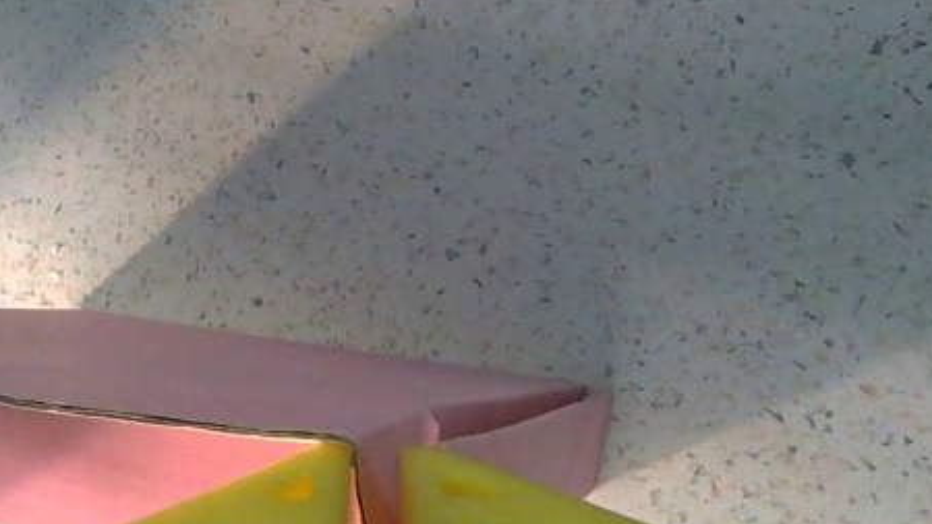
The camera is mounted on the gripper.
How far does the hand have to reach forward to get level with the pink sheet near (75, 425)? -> Around 0.020 meters to go.
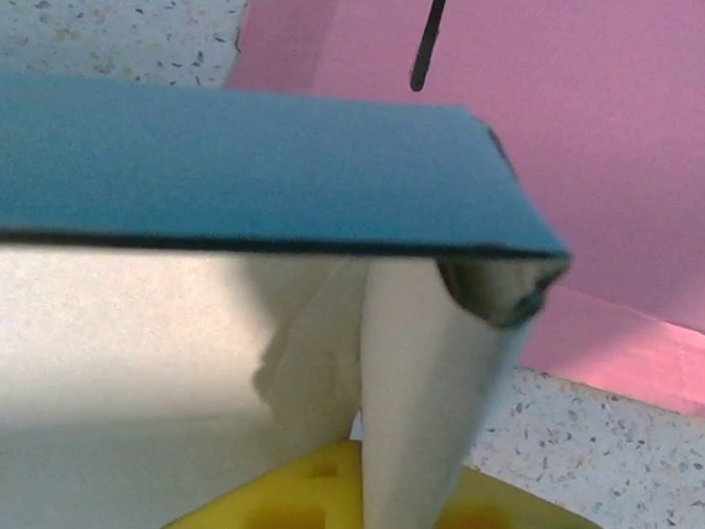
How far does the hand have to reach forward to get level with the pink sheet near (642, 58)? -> Around 0.142 meters to go.
